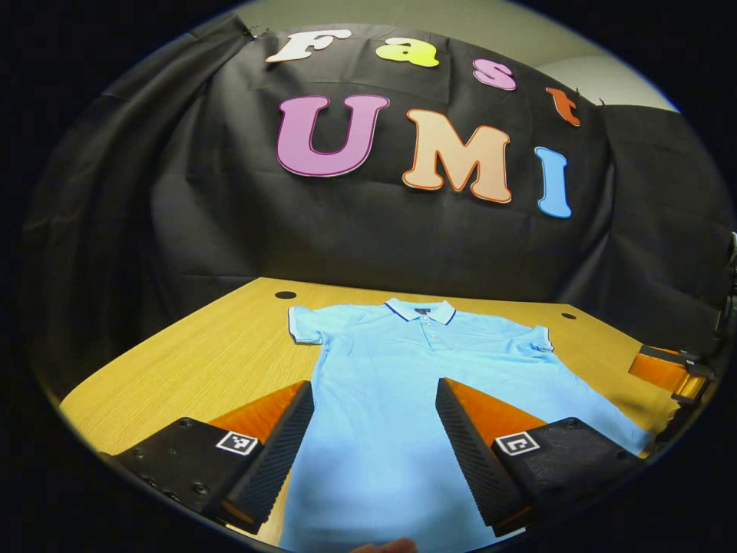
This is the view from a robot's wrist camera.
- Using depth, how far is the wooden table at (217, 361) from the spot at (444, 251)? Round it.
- 59 centimeters
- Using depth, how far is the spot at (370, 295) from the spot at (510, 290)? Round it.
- 43 centimeters
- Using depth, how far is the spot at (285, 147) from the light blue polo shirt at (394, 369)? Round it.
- 67 centimeters
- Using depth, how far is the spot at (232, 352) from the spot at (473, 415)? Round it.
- 33 centimeters
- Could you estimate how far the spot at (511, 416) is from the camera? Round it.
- 8 centimeters
